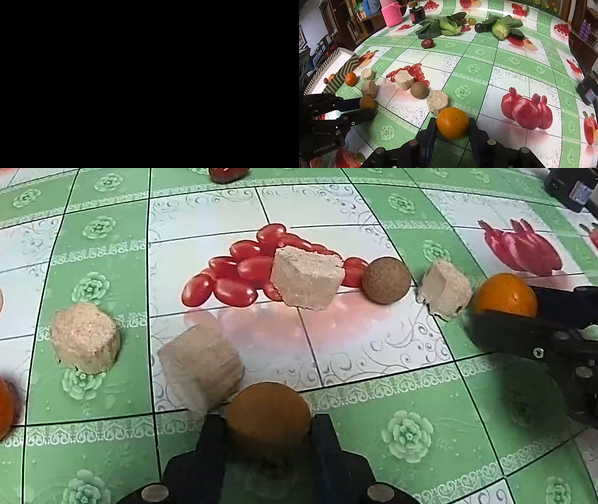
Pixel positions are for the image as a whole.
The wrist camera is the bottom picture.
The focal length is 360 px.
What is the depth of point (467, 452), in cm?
12.8
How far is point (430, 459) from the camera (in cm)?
12.6
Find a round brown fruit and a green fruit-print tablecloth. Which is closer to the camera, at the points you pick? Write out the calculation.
Round brown fruit: pixel (267, 419), depth ≈ 11.1 cm
Green fruit-print tablecloth: pixel (97, 230), depth ≈ 18.8 cm
Compare the depths: 11.1 < 18.8
Closer to the camera: round brown fruit
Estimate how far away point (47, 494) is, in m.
0.107
